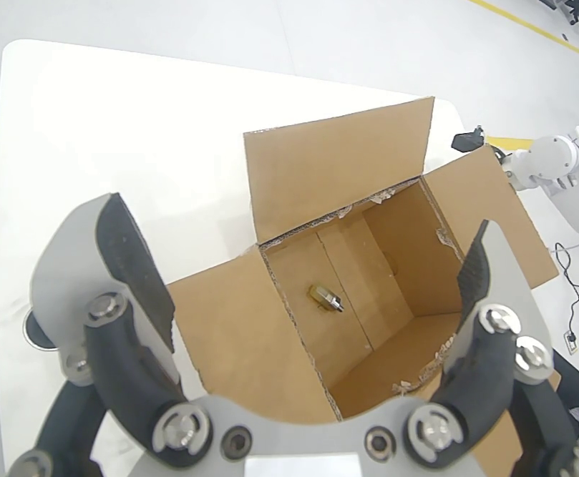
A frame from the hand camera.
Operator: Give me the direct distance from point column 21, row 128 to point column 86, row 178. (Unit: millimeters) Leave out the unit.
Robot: 102
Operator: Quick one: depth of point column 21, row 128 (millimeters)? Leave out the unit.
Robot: 443
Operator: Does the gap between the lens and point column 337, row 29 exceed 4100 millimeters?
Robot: No
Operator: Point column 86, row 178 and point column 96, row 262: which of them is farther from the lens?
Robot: point column 86, row 178
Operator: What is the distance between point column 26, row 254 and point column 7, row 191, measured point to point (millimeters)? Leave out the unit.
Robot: 82
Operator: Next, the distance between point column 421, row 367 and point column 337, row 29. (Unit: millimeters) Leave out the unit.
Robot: 1906
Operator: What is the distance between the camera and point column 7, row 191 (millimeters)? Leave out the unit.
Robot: 420
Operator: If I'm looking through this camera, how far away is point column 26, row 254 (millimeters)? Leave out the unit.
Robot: 414
